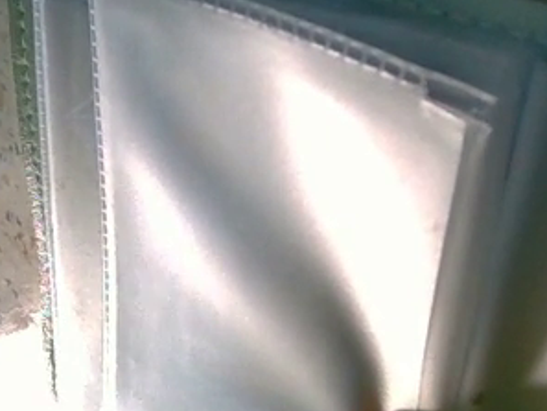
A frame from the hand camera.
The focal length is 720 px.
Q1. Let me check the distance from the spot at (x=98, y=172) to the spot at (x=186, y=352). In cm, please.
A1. Roughly 3.2 cm.

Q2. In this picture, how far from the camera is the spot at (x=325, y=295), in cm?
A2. Roughly 8.8 cm.

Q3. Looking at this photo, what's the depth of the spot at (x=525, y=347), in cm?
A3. Roughly 7.5 cm.

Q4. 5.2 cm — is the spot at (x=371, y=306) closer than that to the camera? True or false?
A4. False.

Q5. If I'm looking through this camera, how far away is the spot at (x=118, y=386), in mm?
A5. Roughly 131 mm.

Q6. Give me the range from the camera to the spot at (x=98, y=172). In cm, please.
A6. Roughly 11.6 cm.

